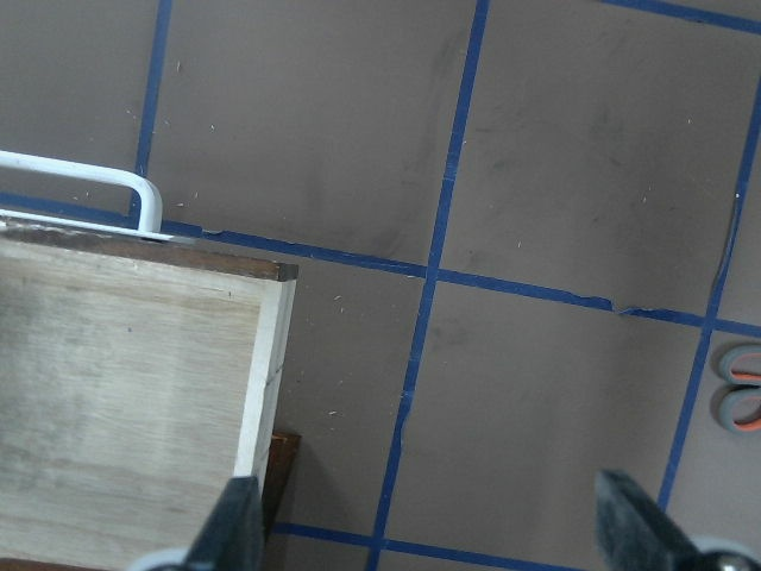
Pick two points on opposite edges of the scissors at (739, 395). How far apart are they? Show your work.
Physical size ≈ 7.5 cm
Edges: (739, 346), (739, 432)
Apparent size = 432 - 346 = 86 px
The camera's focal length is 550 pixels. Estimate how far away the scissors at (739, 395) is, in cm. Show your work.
Depth = focal length × physical size / apparent size = 550 × 7.5 / 86 = 48.0 cm
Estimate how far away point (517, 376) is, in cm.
46.7
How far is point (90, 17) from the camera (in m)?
0.427
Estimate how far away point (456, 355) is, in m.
0.464
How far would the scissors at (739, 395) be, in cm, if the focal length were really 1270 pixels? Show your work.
Depth = focal length × physical size / apparent size = 1270 × 7.5 / 86 = 110.8 cm
